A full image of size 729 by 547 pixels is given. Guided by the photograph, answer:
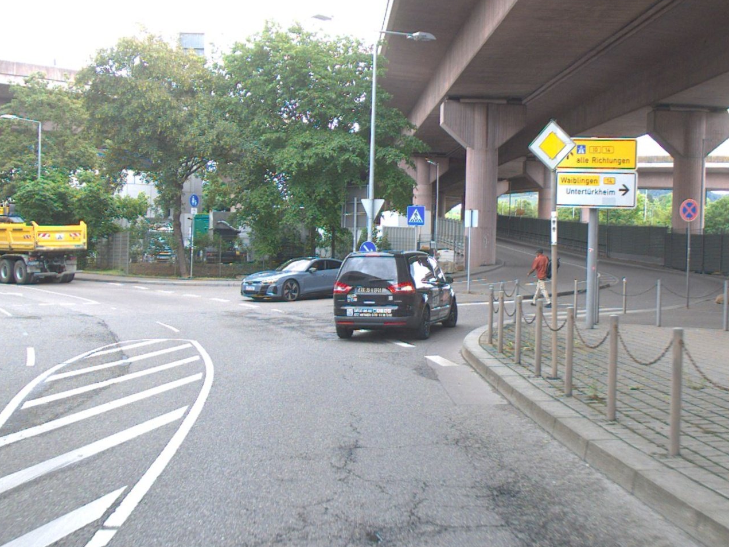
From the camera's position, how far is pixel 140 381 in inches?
496

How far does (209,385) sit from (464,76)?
41.3m

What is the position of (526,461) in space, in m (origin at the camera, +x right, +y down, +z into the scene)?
(1.30, 1.43, 7.37)

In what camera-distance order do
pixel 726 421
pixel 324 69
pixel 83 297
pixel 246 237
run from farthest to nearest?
pixel 246 237
pixel 324 69
pixel 83 297
pixel 726 421

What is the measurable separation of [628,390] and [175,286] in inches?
1328

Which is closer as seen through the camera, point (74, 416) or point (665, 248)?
point (74, 416)

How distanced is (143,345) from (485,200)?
42.4 metres

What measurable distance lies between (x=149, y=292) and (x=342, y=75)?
1756 centimetres

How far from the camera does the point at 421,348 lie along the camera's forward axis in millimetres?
16982

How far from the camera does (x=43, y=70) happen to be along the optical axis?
65021 mm

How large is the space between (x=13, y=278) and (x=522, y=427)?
124 ft

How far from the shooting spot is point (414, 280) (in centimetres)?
1801

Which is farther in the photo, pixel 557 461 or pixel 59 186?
pixel 59 186

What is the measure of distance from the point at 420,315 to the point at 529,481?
1114cm

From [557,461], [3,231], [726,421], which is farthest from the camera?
[3,231]

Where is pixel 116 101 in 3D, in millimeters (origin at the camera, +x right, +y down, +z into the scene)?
(-12977, -8540, 48872)

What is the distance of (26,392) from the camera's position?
37.9ft

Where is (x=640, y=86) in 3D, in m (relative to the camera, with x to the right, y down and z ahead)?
(18.57, -11.98, 61.62)

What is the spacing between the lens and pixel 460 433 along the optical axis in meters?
8.78

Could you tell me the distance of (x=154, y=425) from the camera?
362 inches

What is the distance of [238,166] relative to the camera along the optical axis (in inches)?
1784

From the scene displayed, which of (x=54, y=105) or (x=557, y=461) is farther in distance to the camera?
(x=54, y=105)

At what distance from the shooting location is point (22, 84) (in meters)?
64.0
